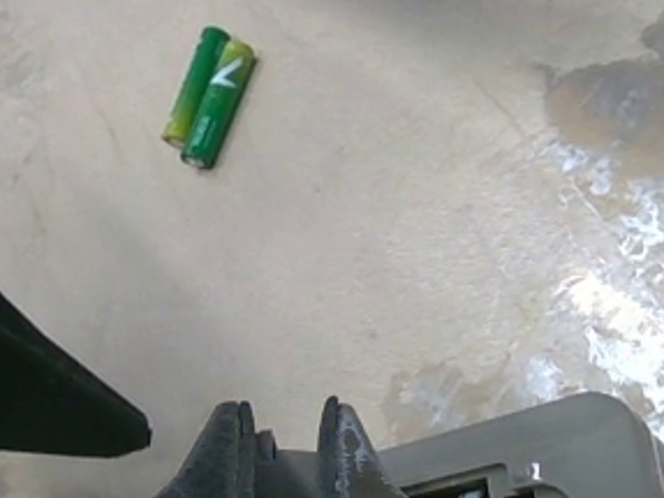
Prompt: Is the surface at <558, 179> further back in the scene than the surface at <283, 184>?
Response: No

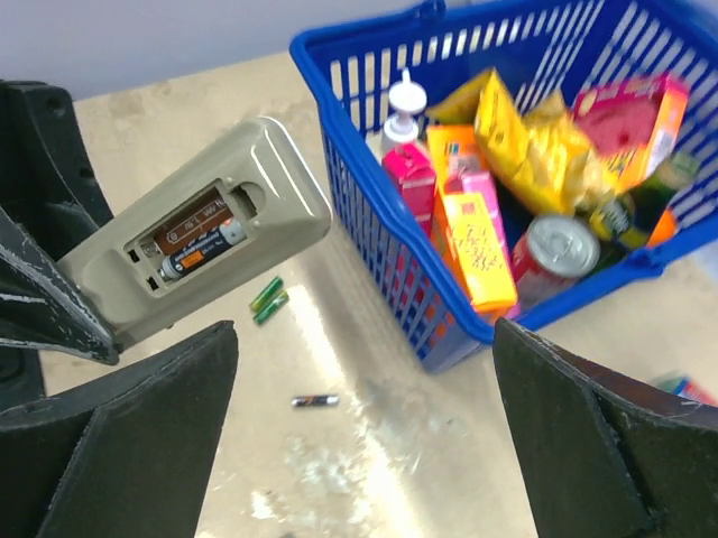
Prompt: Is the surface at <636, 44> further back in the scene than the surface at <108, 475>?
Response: Yes

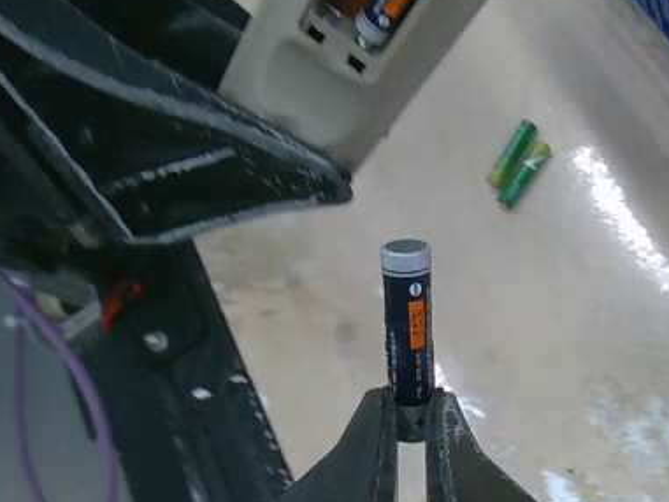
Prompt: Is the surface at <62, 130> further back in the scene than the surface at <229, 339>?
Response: No

